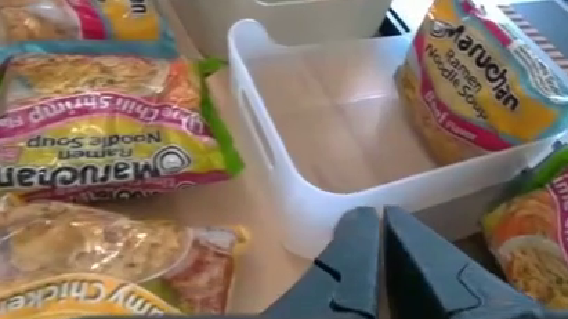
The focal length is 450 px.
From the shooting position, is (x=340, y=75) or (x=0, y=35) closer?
(x=0, y=35)

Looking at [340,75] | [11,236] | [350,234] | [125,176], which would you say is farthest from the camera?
[340,75]

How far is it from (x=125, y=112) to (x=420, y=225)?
22.8 cm

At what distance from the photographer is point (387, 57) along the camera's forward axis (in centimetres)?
36.9

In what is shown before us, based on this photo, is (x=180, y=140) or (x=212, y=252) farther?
(x=180, y=140)

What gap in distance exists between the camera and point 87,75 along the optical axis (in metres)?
0.292

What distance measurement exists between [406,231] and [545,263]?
206 millimetres

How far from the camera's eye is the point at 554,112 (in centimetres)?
23.7

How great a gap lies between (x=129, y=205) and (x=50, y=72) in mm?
95

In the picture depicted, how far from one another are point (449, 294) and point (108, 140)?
240mm

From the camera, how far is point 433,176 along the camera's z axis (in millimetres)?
226

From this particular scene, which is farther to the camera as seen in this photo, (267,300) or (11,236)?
(267,300)

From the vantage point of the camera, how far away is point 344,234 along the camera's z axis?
87 mm

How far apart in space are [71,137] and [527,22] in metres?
2.645

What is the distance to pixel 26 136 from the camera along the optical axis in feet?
0.858

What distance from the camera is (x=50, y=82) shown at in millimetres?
284

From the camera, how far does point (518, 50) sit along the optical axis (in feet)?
0.823

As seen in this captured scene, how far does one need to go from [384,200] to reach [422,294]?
5.94 inches

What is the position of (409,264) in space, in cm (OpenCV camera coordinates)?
(2.2, 1.8, 7.7)

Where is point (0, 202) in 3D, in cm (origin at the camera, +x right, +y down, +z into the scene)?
(-13.6, 2.1, 23.6)

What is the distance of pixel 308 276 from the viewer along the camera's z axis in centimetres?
7.1

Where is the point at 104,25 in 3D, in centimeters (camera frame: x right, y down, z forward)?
(-12.6, -9.5, 33.4)

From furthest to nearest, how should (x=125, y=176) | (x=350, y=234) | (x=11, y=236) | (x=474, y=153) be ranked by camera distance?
(x=474, y=153), (x=125, y=176), (x=11, y=236), (x=350, y=234)
